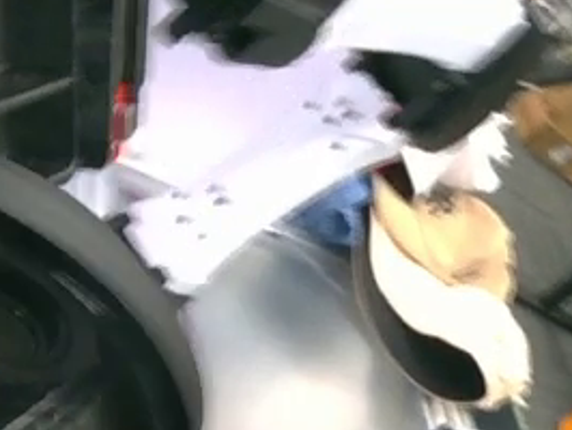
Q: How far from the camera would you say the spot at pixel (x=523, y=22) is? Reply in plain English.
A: Looking through the camera, the spot at pixel (x=523, y=22) is about 19.5 inches away.
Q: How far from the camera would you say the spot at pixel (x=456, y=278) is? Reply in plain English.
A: Looking through the camera, the spot at pixel (x=456, y=278) is about 41.1 inches away.
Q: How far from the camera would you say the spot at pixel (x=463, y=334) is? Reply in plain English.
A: Looking through the camera, the spot at pixel (x=463, y=334) is about 38.2 inches away.
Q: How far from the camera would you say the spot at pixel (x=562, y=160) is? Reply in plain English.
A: Looking through the camera, the spot at pixel (x=562, y=160) is about 177.4 inches away.
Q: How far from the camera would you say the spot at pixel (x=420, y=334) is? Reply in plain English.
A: Looking through the camera, the spot at pixel (x=420, y=334) is about 39.3 inches away.
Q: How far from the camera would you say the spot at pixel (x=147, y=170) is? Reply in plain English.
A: Looking through the camera, the spot at pixel (x=147, y=170) is about 35.8 inches away.
